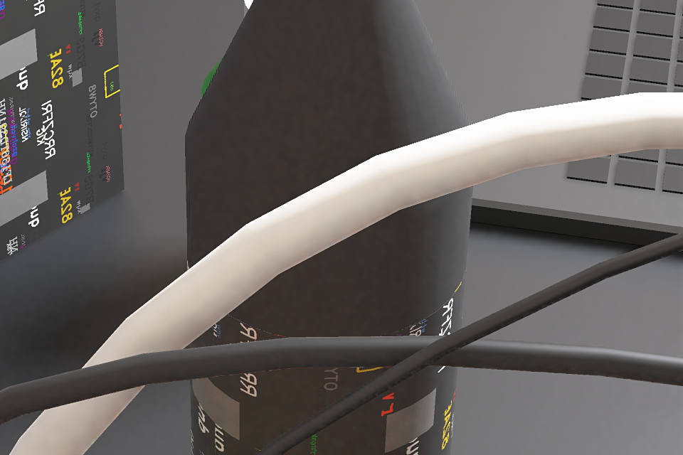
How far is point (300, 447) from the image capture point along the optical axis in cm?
54.8

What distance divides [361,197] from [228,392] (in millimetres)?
184

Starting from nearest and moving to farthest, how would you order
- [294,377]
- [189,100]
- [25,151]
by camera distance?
[294,377], [25,151], [189,100]

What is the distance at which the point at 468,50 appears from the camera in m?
0.885

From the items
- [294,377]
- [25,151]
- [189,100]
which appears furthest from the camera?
[189,100]

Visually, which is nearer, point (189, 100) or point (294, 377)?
point (294, 377)

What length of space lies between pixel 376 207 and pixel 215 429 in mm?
201

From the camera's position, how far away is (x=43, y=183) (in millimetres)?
779

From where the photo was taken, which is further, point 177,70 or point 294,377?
point 177,70

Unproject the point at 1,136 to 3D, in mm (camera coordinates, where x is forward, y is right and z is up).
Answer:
(750, -125, 34)

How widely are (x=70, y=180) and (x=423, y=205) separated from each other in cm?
30.9

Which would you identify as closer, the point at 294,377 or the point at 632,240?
the point at 294,377

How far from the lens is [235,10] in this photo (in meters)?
0.927

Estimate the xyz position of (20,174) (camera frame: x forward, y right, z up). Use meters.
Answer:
(0.767, -0.121, 0.020)

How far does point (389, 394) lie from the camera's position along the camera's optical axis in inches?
21.29

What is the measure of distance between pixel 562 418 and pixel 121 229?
193mm

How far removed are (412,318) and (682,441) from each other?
21.7 cm

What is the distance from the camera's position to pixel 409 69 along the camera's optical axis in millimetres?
500

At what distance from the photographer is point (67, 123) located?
30.48 inches

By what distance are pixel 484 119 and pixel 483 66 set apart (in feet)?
0.129

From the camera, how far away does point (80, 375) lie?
356 mm

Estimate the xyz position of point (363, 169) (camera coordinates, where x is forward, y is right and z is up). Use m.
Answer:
(0.376, 0.004, 0.011)

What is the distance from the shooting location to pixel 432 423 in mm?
562
